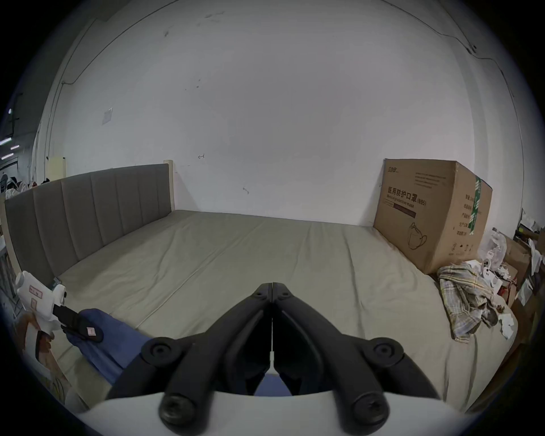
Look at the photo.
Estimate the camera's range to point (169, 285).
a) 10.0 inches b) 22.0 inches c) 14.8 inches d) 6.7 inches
c) 14.8 inches
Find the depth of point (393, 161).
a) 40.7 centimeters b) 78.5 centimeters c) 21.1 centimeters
b) 78.5 centimeters
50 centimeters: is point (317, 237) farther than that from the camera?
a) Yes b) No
a) Yes
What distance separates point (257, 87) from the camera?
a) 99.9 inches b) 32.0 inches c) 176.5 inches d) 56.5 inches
b) 32.0 inches
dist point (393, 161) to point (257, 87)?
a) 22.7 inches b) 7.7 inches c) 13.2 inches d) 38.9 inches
d) 38.9 inches
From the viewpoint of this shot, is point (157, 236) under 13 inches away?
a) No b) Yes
a) No
